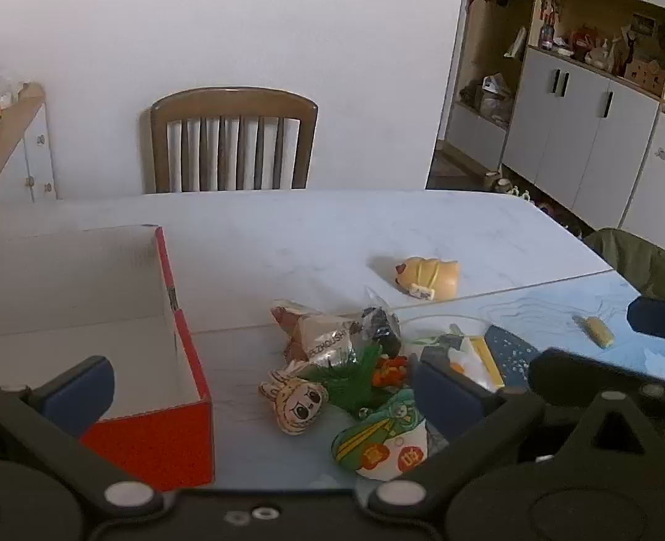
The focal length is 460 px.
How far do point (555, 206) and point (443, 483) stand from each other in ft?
9.37

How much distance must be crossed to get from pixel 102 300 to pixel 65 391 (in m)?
0.33

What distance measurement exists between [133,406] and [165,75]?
106.5 cm

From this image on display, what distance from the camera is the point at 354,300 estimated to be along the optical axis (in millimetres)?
528

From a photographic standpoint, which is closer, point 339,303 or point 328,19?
point 339,303

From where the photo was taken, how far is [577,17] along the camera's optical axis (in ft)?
7.04

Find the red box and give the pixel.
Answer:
(190, 420)

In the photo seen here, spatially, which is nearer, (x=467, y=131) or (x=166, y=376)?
(x=166, y=376)

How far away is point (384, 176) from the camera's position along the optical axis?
5.219ft

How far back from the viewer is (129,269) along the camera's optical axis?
39.3cm

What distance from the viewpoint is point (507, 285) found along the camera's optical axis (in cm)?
60.9

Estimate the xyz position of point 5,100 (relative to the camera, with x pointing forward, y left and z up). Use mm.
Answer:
(868, 790, 420)

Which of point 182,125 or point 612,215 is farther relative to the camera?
point 612,215

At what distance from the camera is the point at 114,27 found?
100.5 cm

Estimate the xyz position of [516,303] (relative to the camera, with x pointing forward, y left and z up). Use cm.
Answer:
(57.9, -24.6, -4.5)

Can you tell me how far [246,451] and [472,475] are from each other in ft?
1.00

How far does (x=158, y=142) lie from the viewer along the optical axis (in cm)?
109.8

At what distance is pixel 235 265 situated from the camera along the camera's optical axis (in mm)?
542
